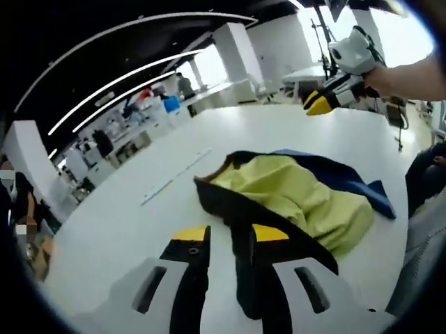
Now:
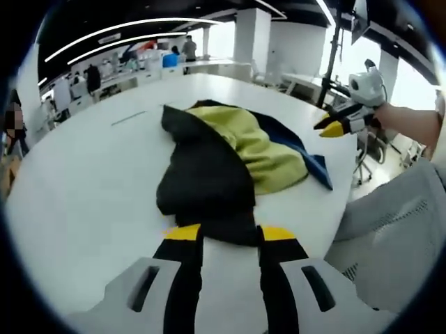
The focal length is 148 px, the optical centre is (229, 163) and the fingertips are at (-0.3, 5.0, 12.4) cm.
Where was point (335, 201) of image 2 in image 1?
[399, 228]
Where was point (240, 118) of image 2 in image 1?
[294, 176]
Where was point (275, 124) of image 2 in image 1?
[327, 164]
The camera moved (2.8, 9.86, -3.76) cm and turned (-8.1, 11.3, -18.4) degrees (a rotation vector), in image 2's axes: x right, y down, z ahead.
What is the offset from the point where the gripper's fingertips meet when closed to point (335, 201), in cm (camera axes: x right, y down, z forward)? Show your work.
Match in image 1: (399, 228)
Lens distortion: too large to triangulate
Depth ≈ 18.8 cm
Right of the camera ≈ 17.2 cm
Down from the camera ≈ 6.2 cm
From the fingertips = (right, down, depth) − fingertips = (17.2, 6.2, 18.8) − (-0.3, 5.0, 12.4) = (17.5, 1.2, 6.4) cm
Between the fingers? no
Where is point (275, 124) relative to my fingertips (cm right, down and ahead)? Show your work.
Match in image 1: (327, 164)
Lens distortion: too large to triangulate
Depth ≈ 30.2 cm
Right of the camera ≈ 10.1 cm
Down from the camera ≈ -8.4 cm
From the fingertips = (right, down, depth) − fingertips = (10.1, -8.4, 30.2) − (-0.3, 5.0, 12.4) = (10.4, -13.4, 17.8) cm
Between the fingers? no
